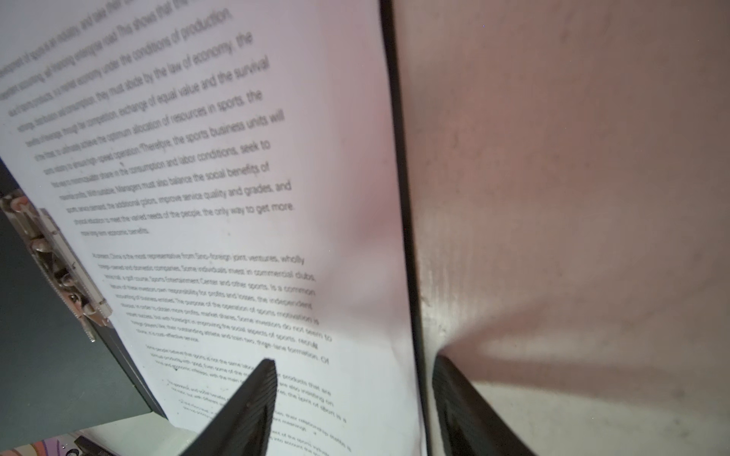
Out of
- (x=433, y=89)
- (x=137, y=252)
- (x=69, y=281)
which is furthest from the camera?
(x=69, y=281)

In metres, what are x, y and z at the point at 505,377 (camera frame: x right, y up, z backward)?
(0.052, -0.048, -0.087)

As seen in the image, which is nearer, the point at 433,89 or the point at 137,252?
the point at 433,89

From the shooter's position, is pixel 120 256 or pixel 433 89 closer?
pixel 433 89

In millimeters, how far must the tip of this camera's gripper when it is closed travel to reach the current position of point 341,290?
29

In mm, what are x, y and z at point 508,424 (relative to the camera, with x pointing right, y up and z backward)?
(58, -68, -94)

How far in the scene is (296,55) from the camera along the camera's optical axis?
66mm

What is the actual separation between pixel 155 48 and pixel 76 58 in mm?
40

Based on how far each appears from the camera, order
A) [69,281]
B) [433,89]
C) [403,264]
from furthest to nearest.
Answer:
[69,281], [403,264], [433,89]

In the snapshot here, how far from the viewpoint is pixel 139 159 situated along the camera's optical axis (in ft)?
0.33

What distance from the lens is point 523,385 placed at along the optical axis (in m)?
0.09

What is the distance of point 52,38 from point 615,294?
19.3cm

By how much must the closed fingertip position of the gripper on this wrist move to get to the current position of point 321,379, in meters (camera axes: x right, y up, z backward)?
(-0.014, -0.018, -0.028)

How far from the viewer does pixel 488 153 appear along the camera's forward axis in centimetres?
6.2

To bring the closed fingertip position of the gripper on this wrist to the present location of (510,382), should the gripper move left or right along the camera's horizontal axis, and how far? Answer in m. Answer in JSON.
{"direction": "right", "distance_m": 0.055}

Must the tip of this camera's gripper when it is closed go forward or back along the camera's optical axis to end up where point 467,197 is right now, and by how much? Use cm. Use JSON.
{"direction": "back", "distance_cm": 2.6}

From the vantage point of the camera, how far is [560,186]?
0.06 m

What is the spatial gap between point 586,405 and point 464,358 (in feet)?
0.12

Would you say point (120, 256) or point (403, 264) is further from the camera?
point (120, 256)

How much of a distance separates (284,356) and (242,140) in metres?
0.09

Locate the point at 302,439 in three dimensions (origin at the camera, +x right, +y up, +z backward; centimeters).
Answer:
(-3.0, -11.7, -15.1)

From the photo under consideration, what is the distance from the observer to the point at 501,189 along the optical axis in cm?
6.5

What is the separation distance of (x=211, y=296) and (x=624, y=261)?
148mm

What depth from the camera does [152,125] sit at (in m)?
0.09

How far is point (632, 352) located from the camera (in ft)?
0.23

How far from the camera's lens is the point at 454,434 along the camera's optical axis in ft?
0.26
